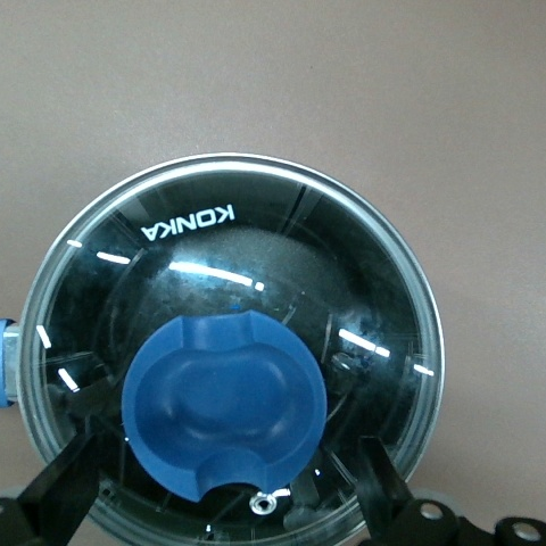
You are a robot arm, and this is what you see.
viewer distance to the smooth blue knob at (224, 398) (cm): 14.1
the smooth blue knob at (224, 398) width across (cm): 6.3
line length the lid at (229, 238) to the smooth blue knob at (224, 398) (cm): 6.8
